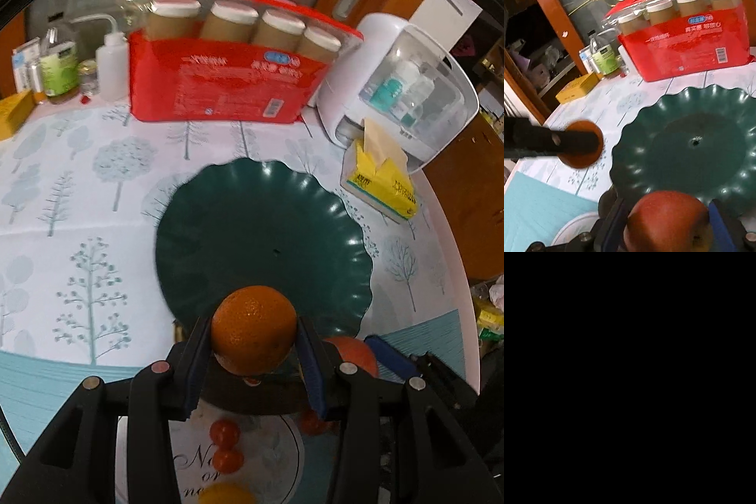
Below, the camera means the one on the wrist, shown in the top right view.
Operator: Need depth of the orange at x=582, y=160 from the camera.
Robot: 14.3cm
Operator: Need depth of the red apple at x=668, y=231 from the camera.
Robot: 8.6cm
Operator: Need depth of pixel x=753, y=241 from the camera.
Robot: 5.1cm
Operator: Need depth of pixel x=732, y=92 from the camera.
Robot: 24.4cm
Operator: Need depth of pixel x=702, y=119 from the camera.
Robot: 25.8cm
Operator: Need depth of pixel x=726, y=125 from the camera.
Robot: 22.5cm
